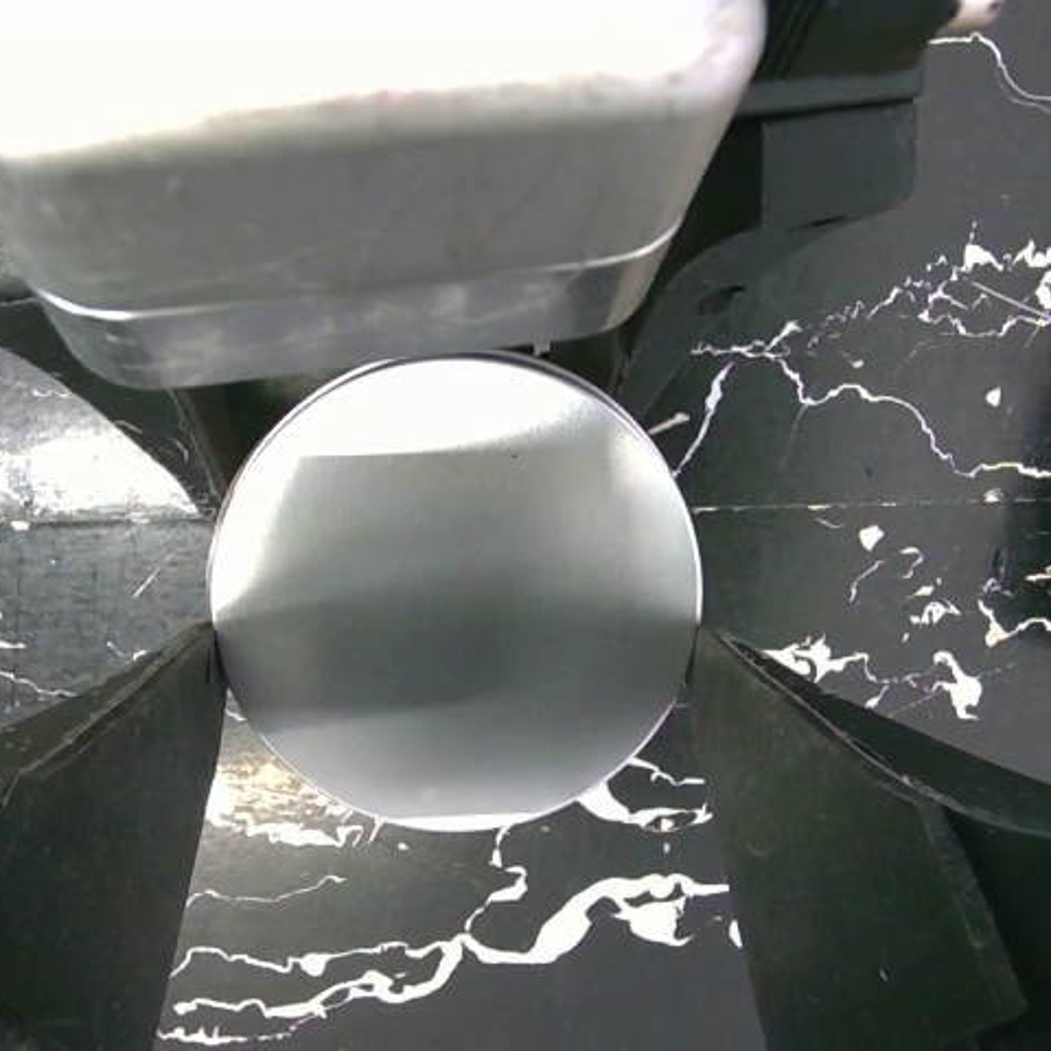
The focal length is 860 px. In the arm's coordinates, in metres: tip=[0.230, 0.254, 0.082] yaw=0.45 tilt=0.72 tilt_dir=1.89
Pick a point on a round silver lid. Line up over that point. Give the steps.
Round silver lid: at (454, 568)
Spot straight below the gripper: (456, 646)
Offset right in the picture ≈ -0.001 m
Offset up in the picture ≈ 0.015 m
Picture right, in the arm's axes = (cos(yaw), sin(yaw)) = (cos(0.45), sin(0.45)) = (0.900, 0.435)
Picture up, in the arm's axes = (-sin(yaw), cos(yaw)) = (-0.435, 0.900)
Move = offset right × picture right + offset up × picture up = -0.001 × (0.900, 0.435) + 0.015 × (-0.435, 0.900) = (-0.007, 0.013) m
Goal = tip + move = (0.230, 0.254) + (-0.007, 0.013) = (0.223, 0.267) m
Length of the move = √((-0.007)² + 0.013²) = 0.015 m
Lined up already (within 0.02 m)? 0.015 < 0.02, so yes
